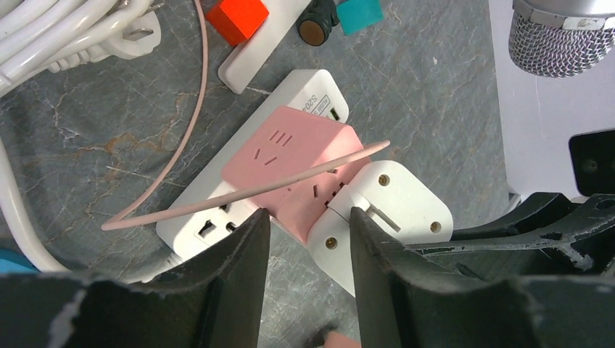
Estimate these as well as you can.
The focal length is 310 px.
Tell me how far into the scene the spot at pixel (x=366, y=221) sits, measured from the camera. Use centimeters. Just the number. -> 12.0
How far back from the lens is the spot at pixel (x=180, y=237)? Use centimeters. Just the number. -> 18.2
the camera and the spot at pixel (x=112, y=119) less than 30 cm apart? Reply YES or NO. -> YES
How far does the spot at pixel (x=70, y=140) sit from the spot at pixel (x=366, y=221)? Use centimeters. Just the number. -> 16.3
camera to the spot at pixel (x=70, y=140) distance pls
Use centimeters. Just the number. -> 16.8
What is the direct line distance between the spot at pixel (x=180, y=237) and the spot at pixel (x=241, y=165)? Use centimeters. Just the number. -> 5.5
